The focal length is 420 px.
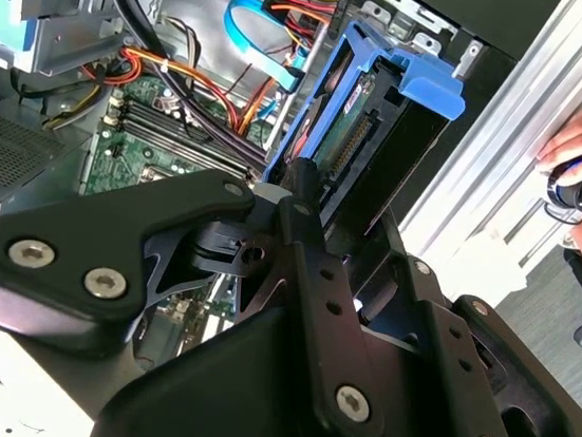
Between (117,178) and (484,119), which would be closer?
(484,119)

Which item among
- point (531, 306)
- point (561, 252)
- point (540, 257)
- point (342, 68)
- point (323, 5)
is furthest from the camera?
point (531, 306)

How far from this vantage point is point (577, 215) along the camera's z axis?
18.22 inches

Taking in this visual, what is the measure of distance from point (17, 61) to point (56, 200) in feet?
0.632

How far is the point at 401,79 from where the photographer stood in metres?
0.126

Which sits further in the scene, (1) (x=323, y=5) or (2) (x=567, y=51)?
(2) (x=567, y=51)

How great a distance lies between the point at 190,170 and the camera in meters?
0.441

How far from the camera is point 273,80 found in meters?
0.340

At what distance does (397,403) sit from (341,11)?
0.665 ft

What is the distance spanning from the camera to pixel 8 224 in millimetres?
70

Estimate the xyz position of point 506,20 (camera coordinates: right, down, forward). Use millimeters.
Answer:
(114, -105, 218)

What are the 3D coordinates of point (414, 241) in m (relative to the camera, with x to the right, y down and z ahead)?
(0.147, 0.027, 0.493)

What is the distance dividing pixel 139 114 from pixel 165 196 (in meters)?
0.349

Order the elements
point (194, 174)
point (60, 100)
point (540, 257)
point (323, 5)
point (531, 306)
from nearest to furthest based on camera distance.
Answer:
1. point (194, 174)
2. point (323, 5)
3. point (60, 100)
4. point (540, 257)
5. point (531, 306)

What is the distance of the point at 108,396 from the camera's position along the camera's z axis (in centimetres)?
6.3

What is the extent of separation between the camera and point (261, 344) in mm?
76

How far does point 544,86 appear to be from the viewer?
0.400 m

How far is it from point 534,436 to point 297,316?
0.206 ft

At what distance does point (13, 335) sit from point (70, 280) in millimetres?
11

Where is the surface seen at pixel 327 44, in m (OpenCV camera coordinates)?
(0.022, -0.104, 0.251)

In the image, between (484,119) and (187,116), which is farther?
(484,119)

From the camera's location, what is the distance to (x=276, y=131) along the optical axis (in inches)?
11.16

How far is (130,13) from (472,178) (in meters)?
0.361
